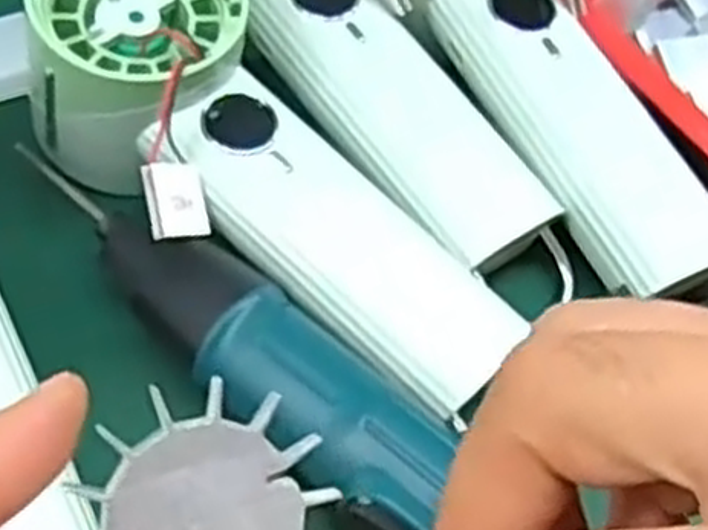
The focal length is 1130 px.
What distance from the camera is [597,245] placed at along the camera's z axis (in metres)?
0.335

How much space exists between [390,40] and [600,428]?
0.199 m

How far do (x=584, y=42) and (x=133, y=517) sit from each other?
0.241 metres

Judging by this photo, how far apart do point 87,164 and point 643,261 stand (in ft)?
0.543

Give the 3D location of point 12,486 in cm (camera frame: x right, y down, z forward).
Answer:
(-5.3, 3.4, 17.1)

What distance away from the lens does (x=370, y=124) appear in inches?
13.26

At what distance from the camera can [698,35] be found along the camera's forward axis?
15.12 inches

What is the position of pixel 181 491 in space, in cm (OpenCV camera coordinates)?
(-2.7, 3.6, 17.8)

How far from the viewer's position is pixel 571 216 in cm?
34.0

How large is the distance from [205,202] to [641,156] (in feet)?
0.433

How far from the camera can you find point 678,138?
35.1cm

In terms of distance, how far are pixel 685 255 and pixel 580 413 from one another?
16.2cm

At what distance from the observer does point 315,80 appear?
341mm

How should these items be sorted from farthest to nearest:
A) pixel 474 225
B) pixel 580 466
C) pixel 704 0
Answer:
pixel 704 0 → pixel 474 225 → pixel 580 466

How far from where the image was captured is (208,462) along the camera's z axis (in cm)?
17.9

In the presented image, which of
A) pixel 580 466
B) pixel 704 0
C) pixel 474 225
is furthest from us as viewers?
pixel 704 0

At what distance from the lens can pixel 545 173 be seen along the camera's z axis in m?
0.343

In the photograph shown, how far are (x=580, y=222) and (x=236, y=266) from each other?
10.4cm

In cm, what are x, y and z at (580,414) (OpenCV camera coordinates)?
(3.5, 2.3, 17.9)

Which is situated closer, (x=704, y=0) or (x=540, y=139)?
(x=540, y=139)

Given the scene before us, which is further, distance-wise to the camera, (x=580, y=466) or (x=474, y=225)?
(x=474, y=225)

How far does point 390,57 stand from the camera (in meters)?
0.349
